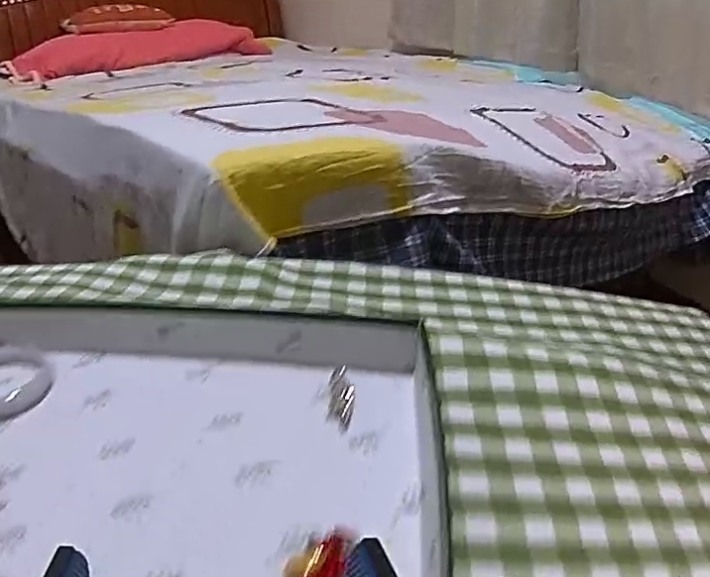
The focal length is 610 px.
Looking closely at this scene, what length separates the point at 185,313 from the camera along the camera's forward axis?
348 mm

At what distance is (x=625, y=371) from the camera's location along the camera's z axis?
1.237 ft

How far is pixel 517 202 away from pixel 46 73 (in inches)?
65.34

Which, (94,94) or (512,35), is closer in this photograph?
(94,94)

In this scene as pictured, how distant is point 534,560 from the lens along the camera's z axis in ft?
0.778

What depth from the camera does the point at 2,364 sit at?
1.103 ft

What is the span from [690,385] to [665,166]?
90.8 cm

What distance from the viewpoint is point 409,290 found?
0.509 meters

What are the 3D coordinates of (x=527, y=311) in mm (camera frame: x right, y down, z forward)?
(145, 15, 496)

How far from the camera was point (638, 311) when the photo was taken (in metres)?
0.527

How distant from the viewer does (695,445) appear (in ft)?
1.050

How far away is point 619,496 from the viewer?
0.277m

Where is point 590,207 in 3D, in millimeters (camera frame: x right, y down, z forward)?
(376, -139, 911)

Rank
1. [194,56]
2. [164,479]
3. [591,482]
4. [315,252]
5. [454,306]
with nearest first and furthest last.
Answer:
1. [164,479]
2. [591,482]
3. [454,306]
4. [315,252]
5. [194,56]

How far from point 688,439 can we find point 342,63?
156.7 centimetres

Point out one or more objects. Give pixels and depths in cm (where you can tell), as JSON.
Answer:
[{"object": "red-gold charm", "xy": [315, 571], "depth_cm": 21.0}, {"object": "shallow white-lined tray", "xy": [426, 427]}]

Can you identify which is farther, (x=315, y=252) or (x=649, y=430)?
(x=315, y=252)

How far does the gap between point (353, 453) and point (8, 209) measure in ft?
4.769
